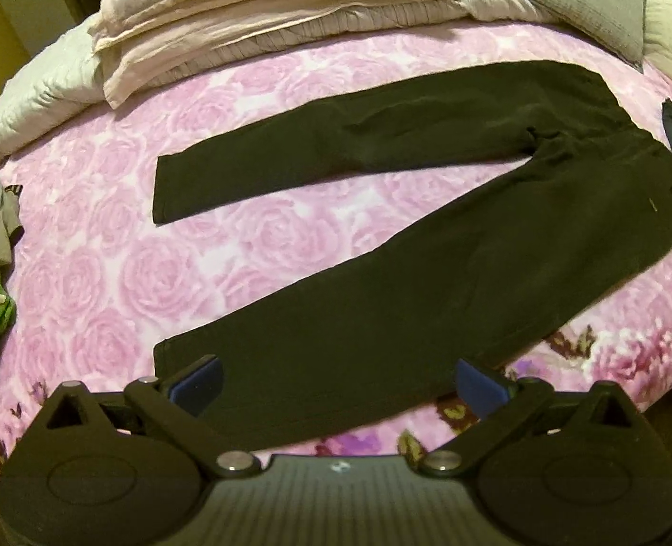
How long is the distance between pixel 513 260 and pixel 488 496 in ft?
1.191

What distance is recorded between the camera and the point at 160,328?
381 millimetres

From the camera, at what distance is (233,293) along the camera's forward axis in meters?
0.391

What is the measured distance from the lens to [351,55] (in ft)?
1.907

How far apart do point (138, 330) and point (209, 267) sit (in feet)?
0.396

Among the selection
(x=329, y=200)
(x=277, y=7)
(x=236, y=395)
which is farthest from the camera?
(x=277, y=7)

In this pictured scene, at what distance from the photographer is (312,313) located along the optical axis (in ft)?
1.205

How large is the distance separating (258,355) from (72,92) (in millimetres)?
715

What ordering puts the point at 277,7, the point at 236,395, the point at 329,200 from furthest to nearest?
1. the point at 277,7
2. the point at 329,200
3. the point at 236,395

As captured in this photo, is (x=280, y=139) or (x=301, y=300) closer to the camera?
(x=301, y=300)

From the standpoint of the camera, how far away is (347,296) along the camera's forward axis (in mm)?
371

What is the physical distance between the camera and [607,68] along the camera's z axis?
54.5 centimetres

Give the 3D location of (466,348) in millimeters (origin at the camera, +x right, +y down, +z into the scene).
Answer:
(130, 75, 332)

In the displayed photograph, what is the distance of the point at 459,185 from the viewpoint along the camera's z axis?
1.388 ft

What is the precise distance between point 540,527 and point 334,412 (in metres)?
0.301

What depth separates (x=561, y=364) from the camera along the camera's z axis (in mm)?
311

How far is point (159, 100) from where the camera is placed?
59.2 centimetres

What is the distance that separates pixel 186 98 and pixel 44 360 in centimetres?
52.5

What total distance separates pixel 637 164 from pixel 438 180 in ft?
1.211

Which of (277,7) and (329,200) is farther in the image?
(277,7)

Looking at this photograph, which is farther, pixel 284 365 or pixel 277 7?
pixel 277 7

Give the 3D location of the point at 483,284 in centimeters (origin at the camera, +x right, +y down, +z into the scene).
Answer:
(15.8, 1.2, 35.7)

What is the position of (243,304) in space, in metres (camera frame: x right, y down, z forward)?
(-0.103, 0.035, 0.384)
